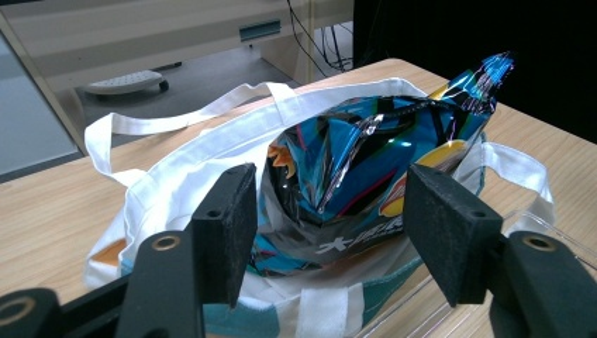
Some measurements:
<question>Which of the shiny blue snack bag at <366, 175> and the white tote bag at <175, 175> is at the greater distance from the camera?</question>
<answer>white tote bag</answer>
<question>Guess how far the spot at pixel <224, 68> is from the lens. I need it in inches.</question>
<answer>77.6</answer>
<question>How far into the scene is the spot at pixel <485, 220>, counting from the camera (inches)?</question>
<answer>2.7</answer>
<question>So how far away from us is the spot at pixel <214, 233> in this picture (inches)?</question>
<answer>2.8</answer>
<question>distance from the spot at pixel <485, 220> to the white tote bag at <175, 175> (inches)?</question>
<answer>10.9</answer>
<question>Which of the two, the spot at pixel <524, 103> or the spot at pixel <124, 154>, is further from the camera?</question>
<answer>spot at pixel <524, 103></answer>
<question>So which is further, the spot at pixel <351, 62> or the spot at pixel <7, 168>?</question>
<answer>spot at pixel <351, 62></answer>
